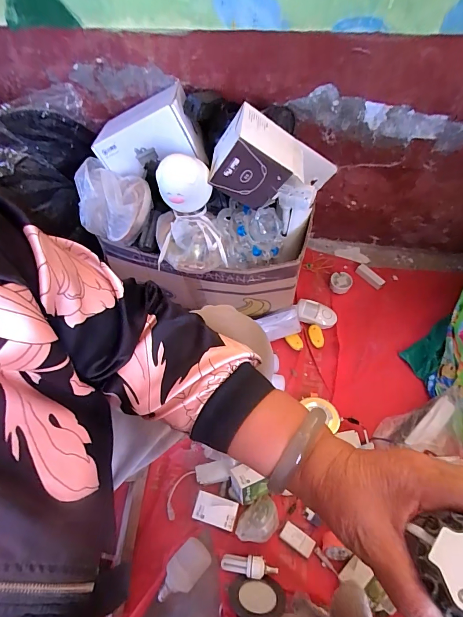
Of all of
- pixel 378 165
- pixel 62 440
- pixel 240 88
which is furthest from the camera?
pixel 378 165

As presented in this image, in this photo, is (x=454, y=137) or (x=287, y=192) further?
(x=454, y=137)

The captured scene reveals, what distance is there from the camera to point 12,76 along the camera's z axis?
0.82 m

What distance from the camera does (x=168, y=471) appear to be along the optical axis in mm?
709

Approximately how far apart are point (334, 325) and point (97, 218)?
2.010 feet

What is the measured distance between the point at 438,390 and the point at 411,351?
0.11 metres

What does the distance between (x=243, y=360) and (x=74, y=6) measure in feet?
2.67

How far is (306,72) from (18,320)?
705 mm

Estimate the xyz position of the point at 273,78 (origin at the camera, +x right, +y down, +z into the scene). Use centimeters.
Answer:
(7.9, -43.3, 64.7)

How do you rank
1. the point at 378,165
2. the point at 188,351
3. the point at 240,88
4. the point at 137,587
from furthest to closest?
the point at 378,165 → the point at 240,88 → the point at 137,587 → the point at 188,351

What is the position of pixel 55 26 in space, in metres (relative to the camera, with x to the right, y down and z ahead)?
(-0.369, -0.591, 0.718)

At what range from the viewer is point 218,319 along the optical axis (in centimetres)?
36.0

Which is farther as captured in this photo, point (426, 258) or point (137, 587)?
point (426, 258)

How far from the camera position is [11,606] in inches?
7.07

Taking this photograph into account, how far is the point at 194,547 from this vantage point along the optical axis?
0.62m

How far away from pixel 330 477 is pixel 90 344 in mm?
192

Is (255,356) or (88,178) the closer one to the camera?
(255,356)

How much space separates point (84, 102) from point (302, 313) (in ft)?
2.45

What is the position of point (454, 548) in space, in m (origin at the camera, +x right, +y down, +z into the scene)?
(0.111, 0.119, 0.165)

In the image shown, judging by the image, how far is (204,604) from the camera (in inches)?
23.74

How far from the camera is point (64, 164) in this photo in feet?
2.68

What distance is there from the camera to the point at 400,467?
200 millimetres

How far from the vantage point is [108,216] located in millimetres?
642
